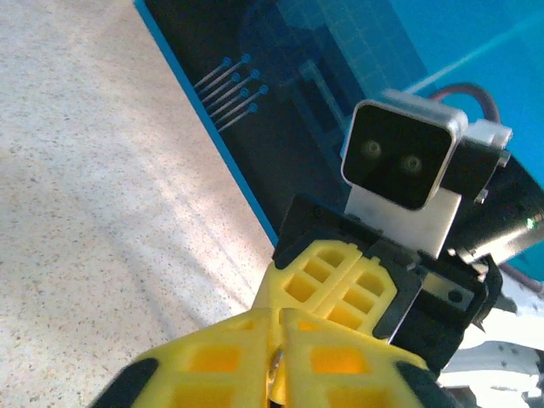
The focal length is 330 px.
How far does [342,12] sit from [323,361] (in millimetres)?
679

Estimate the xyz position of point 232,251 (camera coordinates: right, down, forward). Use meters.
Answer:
(-0.064, 0.078, 0.541)

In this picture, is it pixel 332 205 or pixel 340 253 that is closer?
pixel 340 253

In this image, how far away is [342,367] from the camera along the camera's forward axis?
0.235ft

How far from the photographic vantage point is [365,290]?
12.5cm

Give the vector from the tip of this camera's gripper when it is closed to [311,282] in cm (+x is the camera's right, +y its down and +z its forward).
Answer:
(1.4, -0.5, 3.1)

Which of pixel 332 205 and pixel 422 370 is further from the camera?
pixel 332 205

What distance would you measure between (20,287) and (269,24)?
0.616m

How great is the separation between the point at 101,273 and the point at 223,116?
1.586 feet

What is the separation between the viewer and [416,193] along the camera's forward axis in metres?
0.141

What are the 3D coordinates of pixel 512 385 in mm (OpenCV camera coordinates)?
(261, 198, 356)

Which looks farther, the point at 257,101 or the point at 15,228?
the point at 257,101

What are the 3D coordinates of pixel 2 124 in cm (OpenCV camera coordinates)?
(-25.2, -7.4, 30.7)

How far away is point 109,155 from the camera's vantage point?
0.406m

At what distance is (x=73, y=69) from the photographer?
1.388ft

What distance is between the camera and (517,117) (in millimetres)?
562

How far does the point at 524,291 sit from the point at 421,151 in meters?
0.258

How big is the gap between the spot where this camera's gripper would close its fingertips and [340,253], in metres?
0.056

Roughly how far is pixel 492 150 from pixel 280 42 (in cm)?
61.3

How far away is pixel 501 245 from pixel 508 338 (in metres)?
0.167

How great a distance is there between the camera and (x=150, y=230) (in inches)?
15.98

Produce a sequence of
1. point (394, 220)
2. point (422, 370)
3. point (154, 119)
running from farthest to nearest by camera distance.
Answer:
point (154, 119) > point (394, 220) > point (422, 370)

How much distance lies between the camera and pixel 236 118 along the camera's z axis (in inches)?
28.25

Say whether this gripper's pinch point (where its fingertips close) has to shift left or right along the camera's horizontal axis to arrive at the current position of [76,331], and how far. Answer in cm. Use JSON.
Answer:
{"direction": "left", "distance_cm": 16.7}

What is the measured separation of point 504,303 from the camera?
0.269m

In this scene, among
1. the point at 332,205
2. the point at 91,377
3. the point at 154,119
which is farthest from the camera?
the point at 332,205

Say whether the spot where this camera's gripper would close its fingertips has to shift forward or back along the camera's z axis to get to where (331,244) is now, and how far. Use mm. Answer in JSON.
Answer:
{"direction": "forward", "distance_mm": 50}
